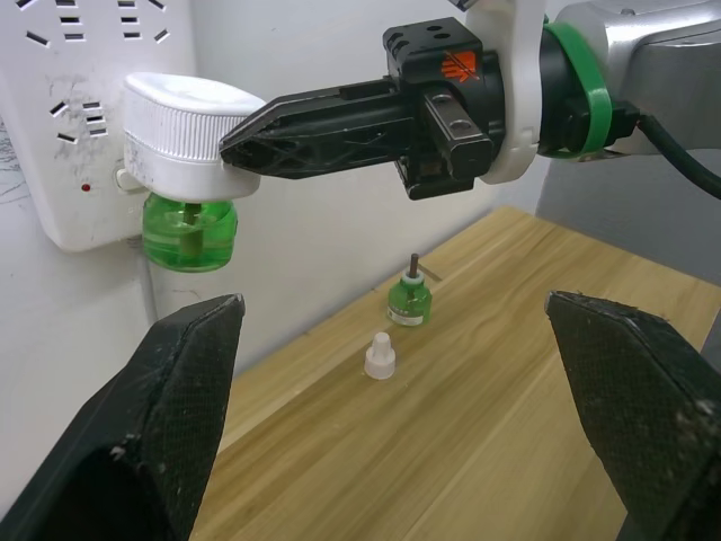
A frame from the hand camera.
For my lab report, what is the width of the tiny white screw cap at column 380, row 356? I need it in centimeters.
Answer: Around 2.8 cm across.
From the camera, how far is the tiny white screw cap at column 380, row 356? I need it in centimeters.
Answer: Roughly 42.5 cm from the viewpoint.
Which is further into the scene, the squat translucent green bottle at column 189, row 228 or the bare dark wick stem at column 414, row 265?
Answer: The bare dark wick stem.
